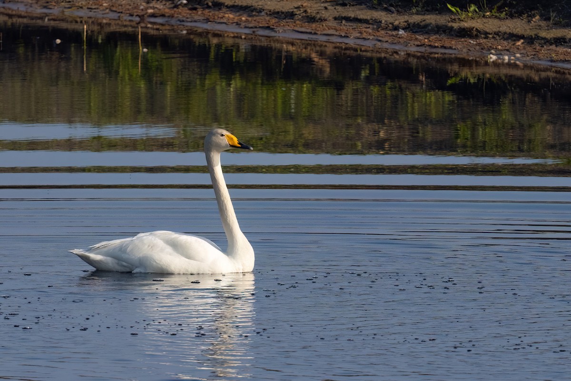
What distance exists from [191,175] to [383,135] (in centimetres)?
648

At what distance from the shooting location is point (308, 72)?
45.8m

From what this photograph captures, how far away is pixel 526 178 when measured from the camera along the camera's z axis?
27016 mm

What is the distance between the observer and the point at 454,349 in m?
14.5

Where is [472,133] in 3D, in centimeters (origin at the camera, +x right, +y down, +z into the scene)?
(283, -86, 3366)

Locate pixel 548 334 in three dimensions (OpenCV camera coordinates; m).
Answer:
(1.79, 0.98, 15.12)

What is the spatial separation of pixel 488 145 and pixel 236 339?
17411mm

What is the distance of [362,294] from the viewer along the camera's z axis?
56.2ft

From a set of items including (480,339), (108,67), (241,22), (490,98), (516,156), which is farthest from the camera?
(241,22)

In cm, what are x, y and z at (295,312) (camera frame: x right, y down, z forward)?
(7, 89, 1611)

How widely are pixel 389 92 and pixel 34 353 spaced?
89.2 feet

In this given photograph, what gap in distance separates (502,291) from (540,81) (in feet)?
85.7

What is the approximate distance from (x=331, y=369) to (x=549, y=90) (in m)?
28.2

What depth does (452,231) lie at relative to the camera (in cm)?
2206

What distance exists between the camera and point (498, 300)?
1681 centimetres

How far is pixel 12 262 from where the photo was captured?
756 inches

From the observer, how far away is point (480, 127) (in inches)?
1359

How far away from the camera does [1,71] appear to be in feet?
153

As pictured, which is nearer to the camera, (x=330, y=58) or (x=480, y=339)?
(x=480, y=339)

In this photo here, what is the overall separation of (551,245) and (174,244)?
373cm

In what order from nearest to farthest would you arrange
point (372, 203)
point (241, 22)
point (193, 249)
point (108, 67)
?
point (193, 249) → point (372, 203) → point (108, 67) → point (241, 22)

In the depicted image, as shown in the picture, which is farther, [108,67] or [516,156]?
[108,67]

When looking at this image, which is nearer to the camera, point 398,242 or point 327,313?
point 327,313
